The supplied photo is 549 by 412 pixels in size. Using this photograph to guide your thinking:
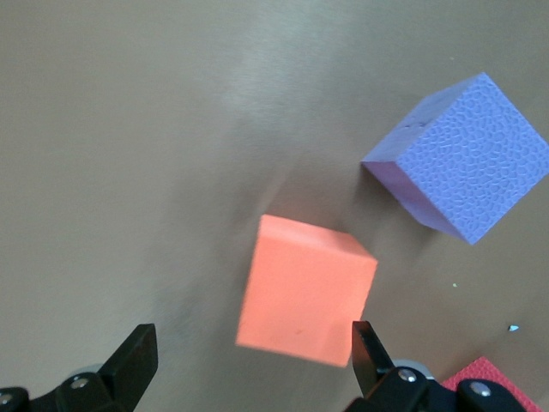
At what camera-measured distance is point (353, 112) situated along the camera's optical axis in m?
0.214

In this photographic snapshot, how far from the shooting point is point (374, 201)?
0.727ft

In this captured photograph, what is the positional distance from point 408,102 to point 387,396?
180 millimetres

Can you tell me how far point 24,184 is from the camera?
0.216 m

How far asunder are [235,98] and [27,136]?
136 mm

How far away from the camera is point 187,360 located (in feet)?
0.777

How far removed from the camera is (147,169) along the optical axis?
0.216 meters

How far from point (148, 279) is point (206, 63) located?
0.148 metres

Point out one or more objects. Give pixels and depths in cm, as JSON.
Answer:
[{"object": "orange block", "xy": [306, 292], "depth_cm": 17.1}]

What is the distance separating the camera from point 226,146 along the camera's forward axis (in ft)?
0.706

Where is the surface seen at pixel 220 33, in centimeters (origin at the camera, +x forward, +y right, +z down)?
(20.5, -3.5, -10.8)

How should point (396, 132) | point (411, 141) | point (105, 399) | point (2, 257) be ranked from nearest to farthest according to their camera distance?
point (105, 399), point (411, 141), point (396, 132), point (2, 257)

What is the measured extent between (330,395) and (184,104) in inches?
9.01

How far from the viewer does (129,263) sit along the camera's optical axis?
225mm

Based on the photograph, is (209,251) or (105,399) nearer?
(105,399)

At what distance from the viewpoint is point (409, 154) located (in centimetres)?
16.2

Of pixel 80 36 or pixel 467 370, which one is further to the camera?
pixel 467 370

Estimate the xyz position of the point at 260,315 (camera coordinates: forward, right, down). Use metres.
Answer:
(0.173, -0.008, 0.056)
